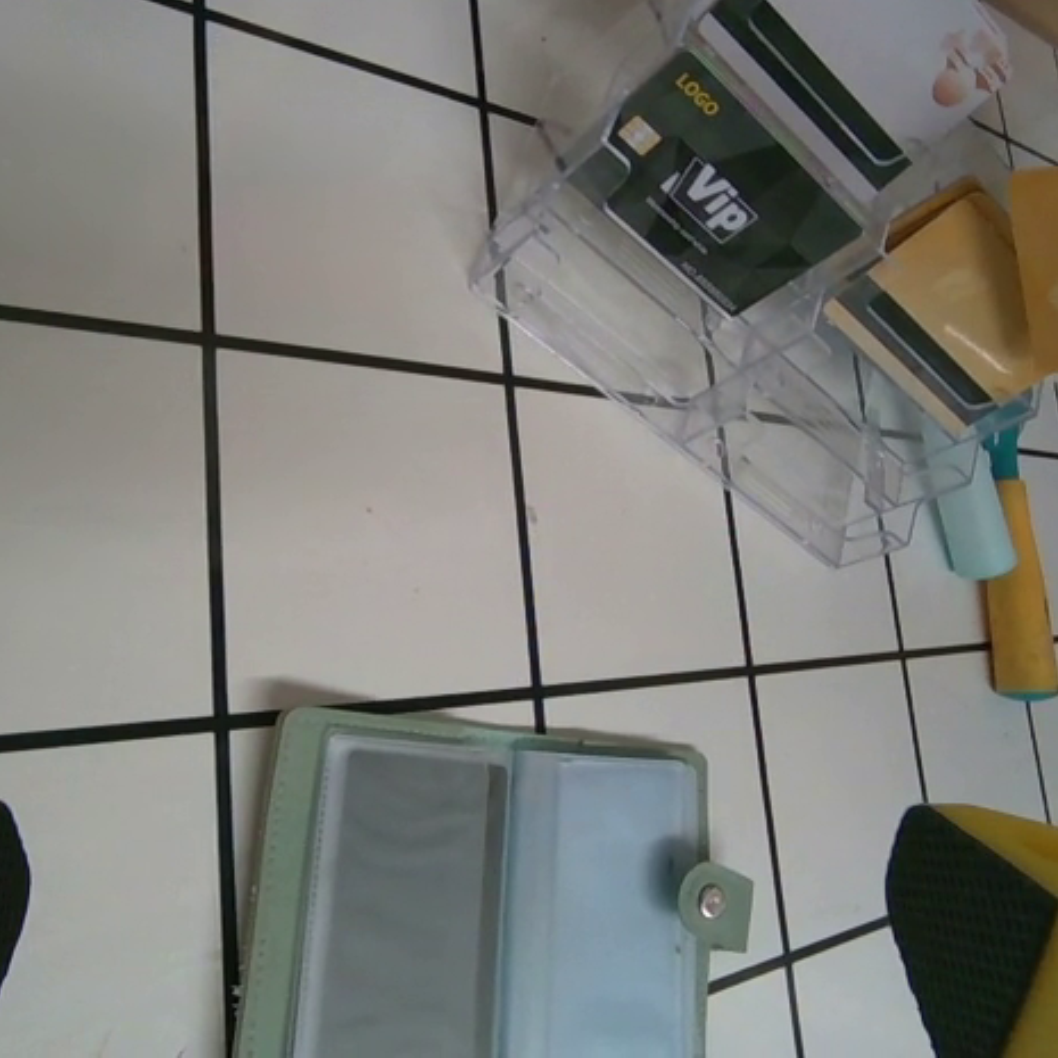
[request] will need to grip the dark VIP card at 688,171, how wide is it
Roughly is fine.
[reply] ~50 mm
